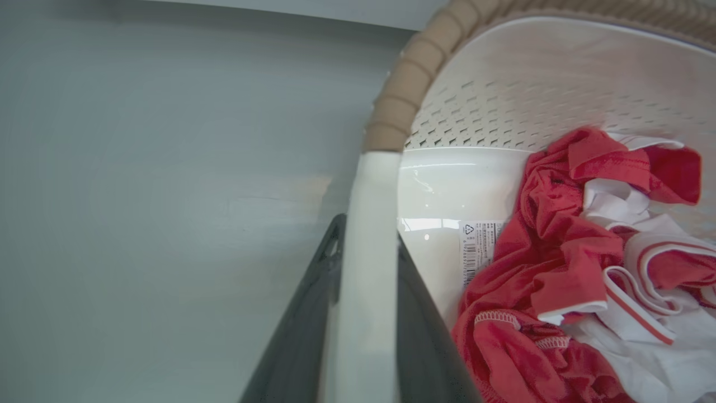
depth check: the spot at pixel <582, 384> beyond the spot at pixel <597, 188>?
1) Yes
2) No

2

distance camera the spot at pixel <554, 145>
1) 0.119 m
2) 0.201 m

2

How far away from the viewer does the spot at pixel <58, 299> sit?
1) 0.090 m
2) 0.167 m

2

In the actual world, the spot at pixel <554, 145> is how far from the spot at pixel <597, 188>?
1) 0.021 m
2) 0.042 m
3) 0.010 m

2

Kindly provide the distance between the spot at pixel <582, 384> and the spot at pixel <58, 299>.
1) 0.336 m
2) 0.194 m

1

